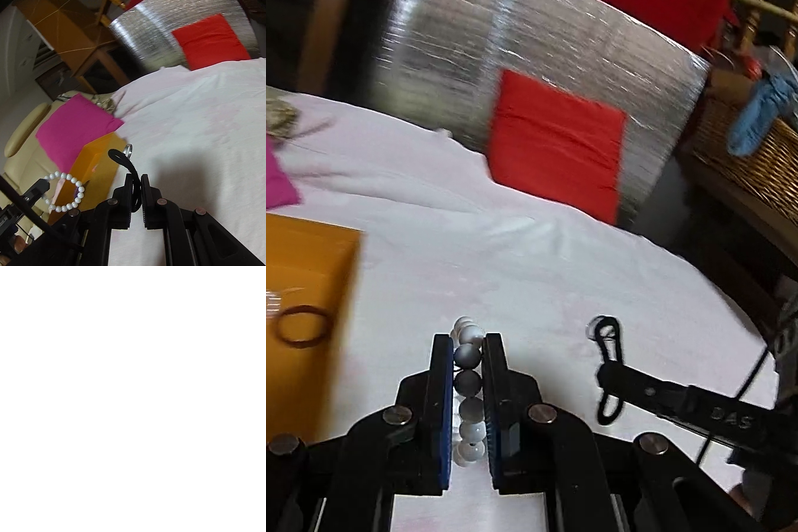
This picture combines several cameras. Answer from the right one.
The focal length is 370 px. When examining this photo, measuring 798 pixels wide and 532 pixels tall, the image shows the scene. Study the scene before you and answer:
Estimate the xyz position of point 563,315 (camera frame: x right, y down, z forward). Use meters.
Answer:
(0.042, 0.063, 0.466)

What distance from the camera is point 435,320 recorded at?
0.36 metres

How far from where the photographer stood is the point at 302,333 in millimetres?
262

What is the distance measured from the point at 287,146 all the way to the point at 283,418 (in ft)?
1.59

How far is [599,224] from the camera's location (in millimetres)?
831

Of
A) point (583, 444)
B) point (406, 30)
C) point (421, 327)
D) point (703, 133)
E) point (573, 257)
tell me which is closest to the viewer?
point (583, 444)

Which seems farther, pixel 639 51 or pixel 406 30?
pixel 639 51

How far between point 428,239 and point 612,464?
0.46 meters

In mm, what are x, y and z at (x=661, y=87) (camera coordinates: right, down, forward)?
(437, -553, 1010)

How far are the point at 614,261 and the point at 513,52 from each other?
66.8 cm

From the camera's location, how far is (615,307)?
0.54 metres

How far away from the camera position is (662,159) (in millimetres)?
1154

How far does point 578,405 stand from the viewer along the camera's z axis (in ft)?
1.14

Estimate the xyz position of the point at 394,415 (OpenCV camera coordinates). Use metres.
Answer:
(-0.029, 0.034, 0.072)

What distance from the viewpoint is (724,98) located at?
2.756 ft

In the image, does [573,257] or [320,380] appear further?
[573,257]

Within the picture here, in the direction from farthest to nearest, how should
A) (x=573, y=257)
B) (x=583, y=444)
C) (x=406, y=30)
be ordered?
(x=406, y=30) > (x=573, y=257) > (x=583, y=444)

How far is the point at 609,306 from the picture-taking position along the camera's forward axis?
1.749 feet

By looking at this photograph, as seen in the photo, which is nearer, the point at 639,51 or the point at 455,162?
the point at 455,162

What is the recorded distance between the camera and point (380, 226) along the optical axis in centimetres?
47.0

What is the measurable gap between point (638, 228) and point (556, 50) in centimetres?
67.6

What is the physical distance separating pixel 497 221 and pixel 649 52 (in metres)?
0.79

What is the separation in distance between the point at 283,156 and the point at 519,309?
0.46 m
